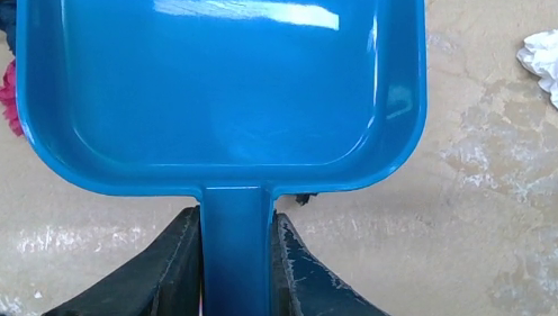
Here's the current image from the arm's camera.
[request] Quick check: how far is the spot at pixel (257, 188) from the spot at pixel (393, 108) in cm?
[reply] 5.4 cm.
[request] Is it the case that the spot at pixel (345, 74) is closer to the camera than the spot at pixel (257, 188)? Answer yes or no.
[reply] No.
[request] How far is the spot at pixel (550, 5) from me, looking through this camera in cm?
[reply] 33.6 cm.
[request] How much is the distance from the spot at pixel (345, 74) to the spot at pixel (187, 286) in cm?
[reply] 8.9 cm.
